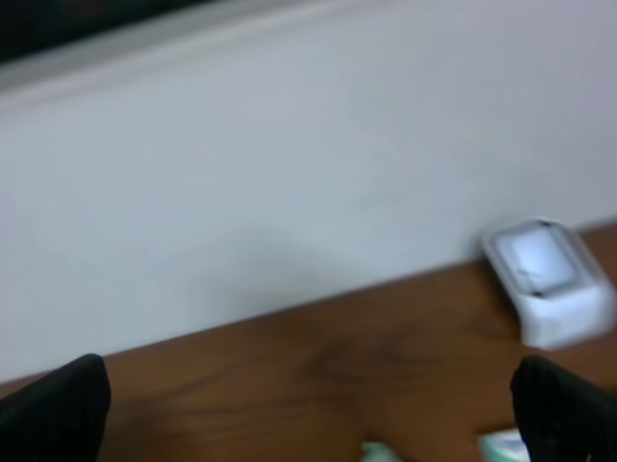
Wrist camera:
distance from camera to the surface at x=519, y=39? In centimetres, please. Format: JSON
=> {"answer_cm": 38.2}
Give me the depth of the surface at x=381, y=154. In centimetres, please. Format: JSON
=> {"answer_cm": 44.2}
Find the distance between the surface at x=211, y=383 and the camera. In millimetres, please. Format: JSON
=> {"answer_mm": 538}
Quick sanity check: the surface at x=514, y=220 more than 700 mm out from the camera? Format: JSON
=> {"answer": false}
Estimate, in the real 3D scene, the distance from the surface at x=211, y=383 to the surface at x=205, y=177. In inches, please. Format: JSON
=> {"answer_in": 10.8}
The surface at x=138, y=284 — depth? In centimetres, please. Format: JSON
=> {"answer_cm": 52.5}
